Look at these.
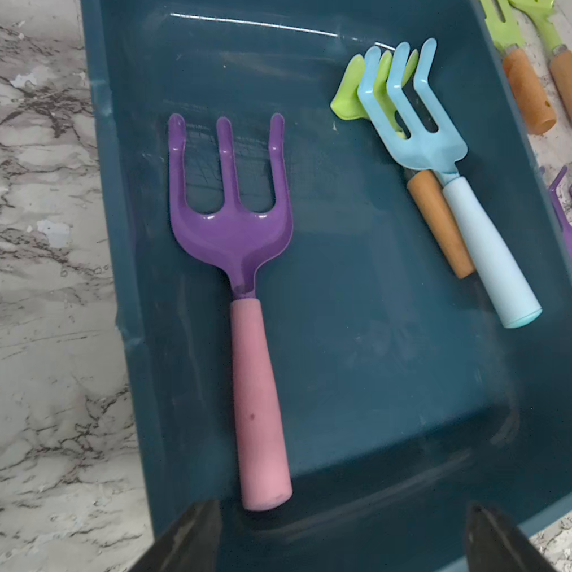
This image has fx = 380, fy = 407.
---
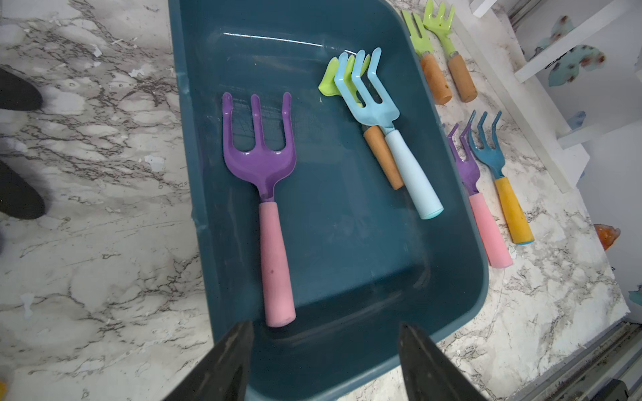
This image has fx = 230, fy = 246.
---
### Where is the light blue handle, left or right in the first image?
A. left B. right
B.

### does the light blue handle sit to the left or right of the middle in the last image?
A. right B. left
A.

